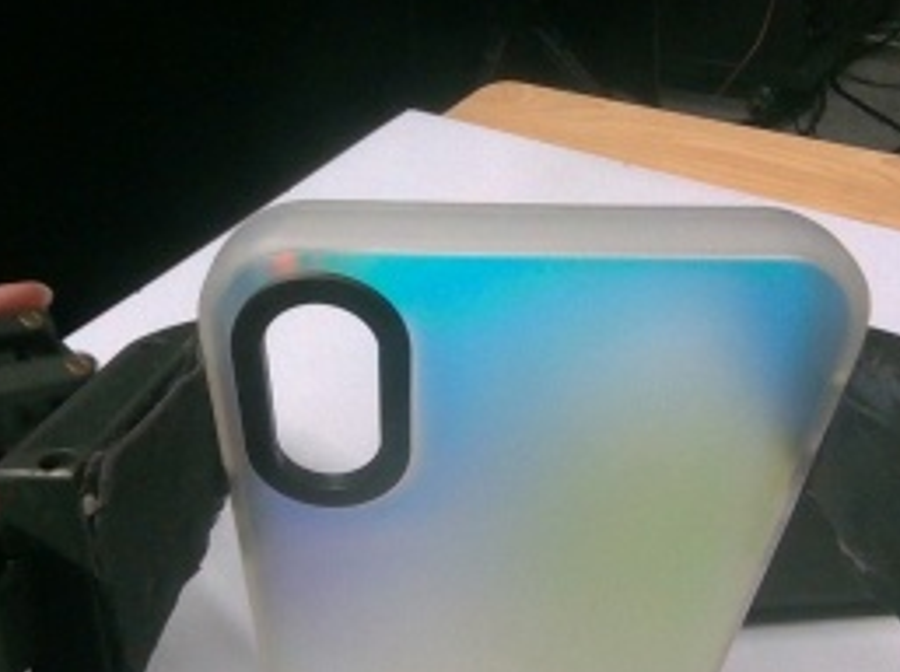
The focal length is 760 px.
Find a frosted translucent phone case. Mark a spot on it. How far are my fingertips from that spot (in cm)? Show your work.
Where the fingertips would meet: pixel (499, 382), depth ~ 11.2 cm
Frosted translucent phone case: pixel (506, 579), depth ~ 9.3 cm
Ahead = object depth - fingertip depth = 9.3 - 11.2 = -1.9 cm
Right of the fingertips ~ -0.1 cm
Down from the fingertips ~ 2.3 cm
Distance = sqrt(ahead**2 + right**2 + down**2) = sqrt((-1.9)**2 + (-0.1)**2 + 2.3**2) = 3.0 cm
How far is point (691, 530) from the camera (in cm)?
8.9
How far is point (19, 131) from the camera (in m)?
0.858
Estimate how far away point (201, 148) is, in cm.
108.1
